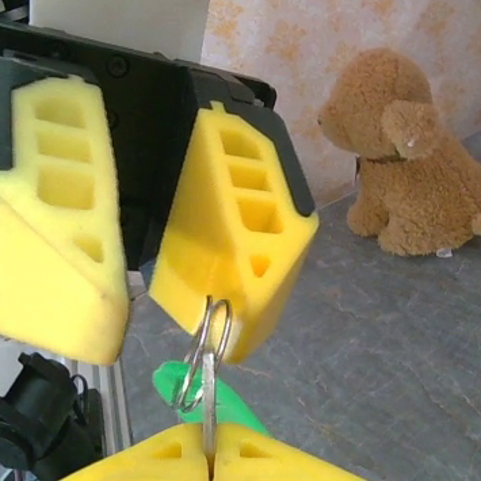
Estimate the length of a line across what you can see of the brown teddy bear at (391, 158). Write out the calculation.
Physical size ~ 22.2 cm
Endpoints: (340, 77), (449, 249)
Apparent size = sqrt((449 - 340)**2 + (249 - 77)**2) = 204 px
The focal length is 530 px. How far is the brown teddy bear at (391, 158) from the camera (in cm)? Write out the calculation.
Depth = focal length * physical size / apparent size = 530 * 22.2 / 204 = 57.7 cm
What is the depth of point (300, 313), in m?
0.615
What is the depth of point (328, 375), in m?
0.533
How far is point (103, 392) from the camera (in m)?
0.643
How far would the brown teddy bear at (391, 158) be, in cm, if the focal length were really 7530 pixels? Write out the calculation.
Depth = focal length * physical size / apparent size = 7530 * 22.2 / 204 = 819.4 cm
